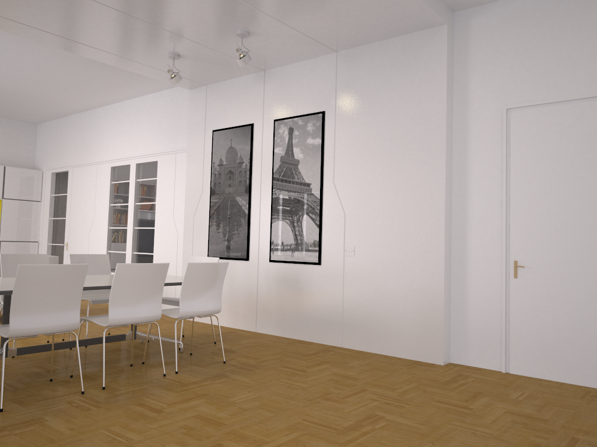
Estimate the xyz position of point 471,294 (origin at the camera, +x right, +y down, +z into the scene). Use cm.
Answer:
(165, 79, 494)

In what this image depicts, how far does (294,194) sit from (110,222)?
4.36 m

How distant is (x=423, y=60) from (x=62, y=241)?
8633mm

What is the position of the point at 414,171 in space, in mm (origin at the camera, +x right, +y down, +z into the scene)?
(1174, -417, 5216)

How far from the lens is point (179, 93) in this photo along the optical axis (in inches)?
314

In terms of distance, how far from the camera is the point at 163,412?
131 inches

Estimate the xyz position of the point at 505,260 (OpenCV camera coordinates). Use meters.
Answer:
(1.90, 0.44, 4.74)

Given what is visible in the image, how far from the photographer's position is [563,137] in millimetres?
4499

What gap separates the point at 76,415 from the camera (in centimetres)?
323

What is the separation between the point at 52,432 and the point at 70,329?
2.82 ft

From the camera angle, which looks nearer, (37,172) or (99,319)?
(99,319)

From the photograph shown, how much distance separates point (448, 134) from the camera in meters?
5.07

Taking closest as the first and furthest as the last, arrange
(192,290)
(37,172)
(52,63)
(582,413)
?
(582,413)
(192,290)
(52,63)
(37,172)

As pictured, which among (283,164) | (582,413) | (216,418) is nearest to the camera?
(216,418)

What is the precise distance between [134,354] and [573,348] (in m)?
3.96

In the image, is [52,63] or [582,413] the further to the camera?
[52,63]

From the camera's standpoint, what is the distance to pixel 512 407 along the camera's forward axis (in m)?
3.64

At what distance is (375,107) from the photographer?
556 centimetres

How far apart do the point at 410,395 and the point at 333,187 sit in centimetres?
261

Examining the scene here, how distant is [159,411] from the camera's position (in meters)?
3.34

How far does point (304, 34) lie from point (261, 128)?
4.91 feet

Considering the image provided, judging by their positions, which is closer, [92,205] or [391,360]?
[391,360]

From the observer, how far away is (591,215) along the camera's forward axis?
4.33m
